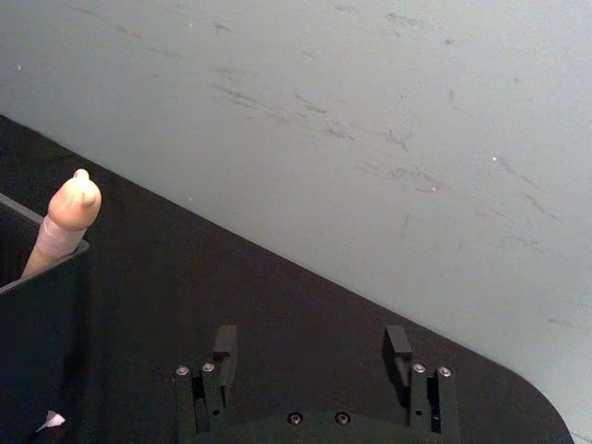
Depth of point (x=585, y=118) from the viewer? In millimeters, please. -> 323 mm
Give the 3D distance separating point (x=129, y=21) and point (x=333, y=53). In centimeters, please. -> 24.3 cm
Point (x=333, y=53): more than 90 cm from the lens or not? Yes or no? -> no
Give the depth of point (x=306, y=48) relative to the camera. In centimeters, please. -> 37.0 cm
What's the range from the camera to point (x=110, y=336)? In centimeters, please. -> 27.2 cm
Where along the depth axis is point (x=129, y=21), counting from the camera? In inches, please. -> 16.4 in
